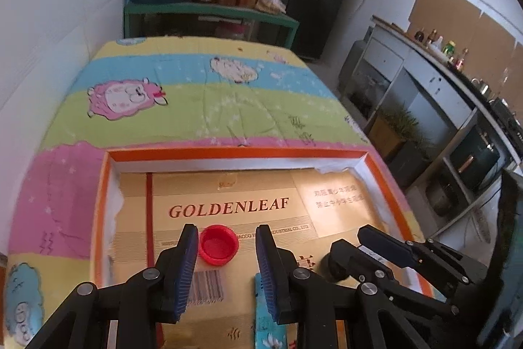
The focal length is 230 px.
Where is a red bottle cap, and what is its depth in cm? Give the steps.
Position in the image: (218, 245)
Edge pixels: (217, 267), (220, 224)
Size in pixels = sqrt((220 - 217)^2 + (267 - 224)^2) = 43 px
True size: about 3.3 cm
Distance = focal length * true size / size in pixels = 230 * 3.3 / 43 = 17.7 cm
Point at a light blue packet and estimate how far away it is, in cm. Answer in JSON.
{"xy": [269, 334], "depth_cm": 12.7}
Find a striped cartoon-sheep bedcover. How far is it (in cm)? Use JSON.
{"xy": [195, 104], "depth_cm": 29.6}
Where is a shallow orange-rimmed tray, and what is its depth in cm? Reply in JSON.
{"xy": [232, 154], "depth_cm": 21.2}
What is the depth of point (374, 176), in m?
0.243
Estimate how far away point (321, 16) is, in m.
1.657
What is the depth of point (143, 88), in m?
0.302
